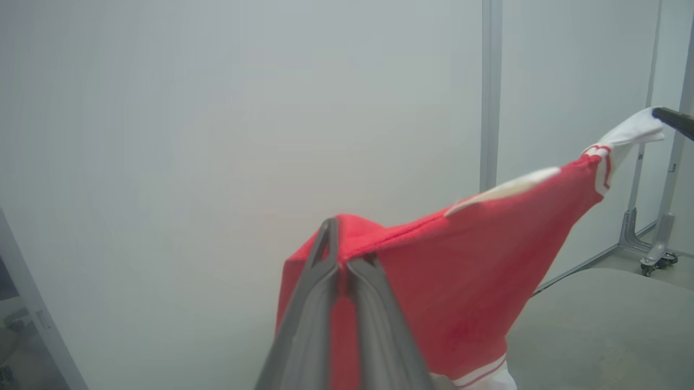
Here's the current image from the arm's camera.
Looking at this photo, what's the depth of the spot at (451, 112), in inches?
Answer: From where the picture was taken, the spot at (451, 112) is about 24.8 inches away.
Give the 3D distance separating the spot at (87, 370) and the spot at (316, 63). (in inches)
Answer: distance from the spot at (87, 370) to the spot at (316, 63) is roughly 25.5 inches
distance from camera to the spot at (135, 226), in inches?
Answer: From where the picture was taken, the spot at (135, 226) is about 15.7 inches away.
I need to know if the spot at (87, 370) is closer than 10 inches to the camera.
Answer: no
